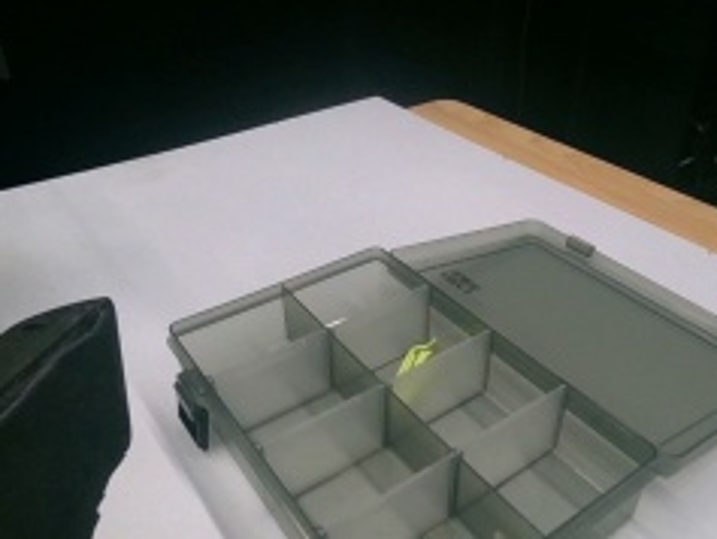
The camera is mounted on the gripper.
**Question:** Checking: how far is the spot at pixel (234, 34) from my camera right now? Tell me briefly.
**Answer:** 1.06 metres or so.

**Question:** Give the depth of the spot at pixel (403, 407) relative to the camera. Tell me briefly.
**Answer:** The depth is 0.28 metres.

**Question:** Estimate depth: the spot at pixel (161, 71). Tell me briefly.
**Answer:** It's 1.02 metres away.

